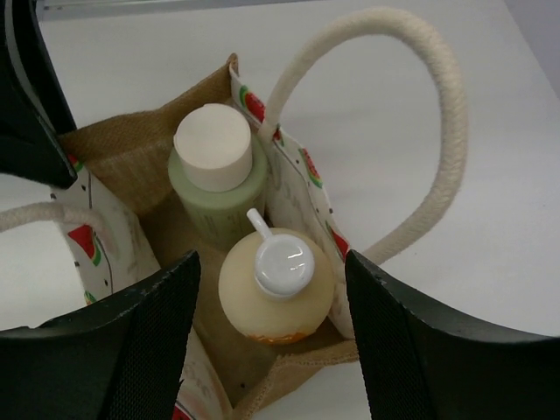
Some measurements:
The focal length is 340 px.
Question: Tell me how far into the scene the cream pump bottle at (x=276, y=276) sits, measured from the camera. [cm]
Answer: The camera is 17.0 centimeters from the cream pump bottle at (x=276, y=276).

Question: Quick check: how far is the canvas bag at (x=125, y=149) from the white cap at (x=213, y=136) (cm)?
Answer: Looks like 6.6 centimeters.

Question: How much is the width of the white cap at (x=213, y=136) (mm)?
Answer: Around 45 millimeters across.

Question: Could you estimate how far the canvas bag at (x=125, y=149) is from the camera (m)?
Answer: That's 0.228 meters.

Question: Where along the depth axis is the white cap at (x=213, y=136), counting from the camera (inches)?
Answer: The depth is 8.2 inches.

